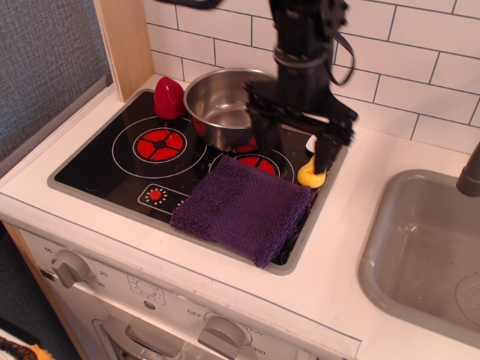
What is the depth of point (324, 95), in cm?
38.2
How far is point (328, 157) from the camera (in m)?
0.385
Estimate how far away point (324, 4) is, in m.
0.303
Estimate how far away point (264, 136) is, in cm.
41.5
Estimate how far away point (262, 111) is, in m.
0.401
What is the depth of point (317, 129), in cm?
38.4
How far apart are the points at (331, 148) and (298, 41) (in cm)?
9.3
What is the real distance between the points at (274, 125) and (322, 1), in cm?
14.3
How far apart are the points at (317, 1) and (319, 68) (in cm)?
5.1
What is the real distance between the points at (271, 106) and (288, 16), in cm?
9.8
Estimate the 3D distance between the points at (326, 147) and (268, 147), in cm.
7.0
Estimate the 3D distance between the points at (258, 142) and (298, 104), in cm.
6.6
